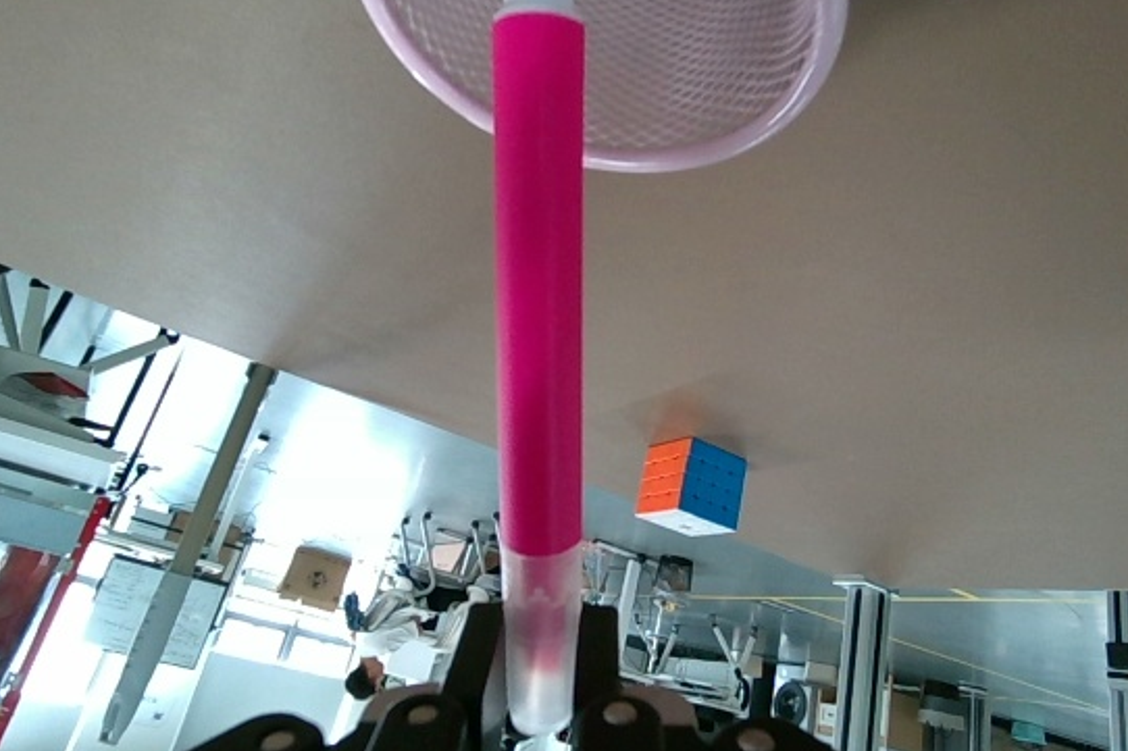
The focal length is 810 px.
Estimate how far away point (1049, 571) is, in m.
0.806
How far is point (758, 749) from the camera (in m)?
0.107
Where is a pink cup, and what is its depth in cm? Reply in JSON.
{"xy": [752, 69], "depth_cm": 18.0}
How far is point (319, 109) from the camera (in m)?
0.338
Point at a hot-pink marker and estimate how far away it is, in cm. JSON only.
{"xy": [540, 298], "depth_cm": 12.7}
